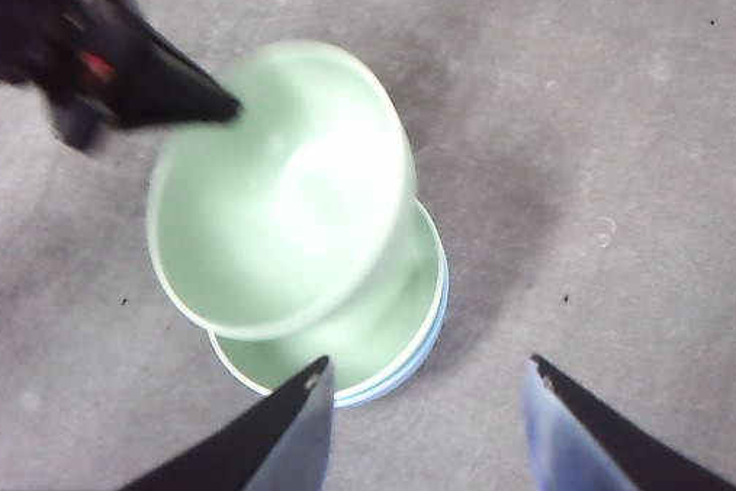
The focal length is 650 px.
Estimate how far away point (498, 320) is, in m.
0.398
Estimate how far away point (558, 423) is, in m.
0.108
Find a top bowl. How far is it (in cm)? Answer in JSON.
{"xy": [279, 205], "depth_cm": 34.8}
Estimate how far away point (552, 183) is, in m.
0.433
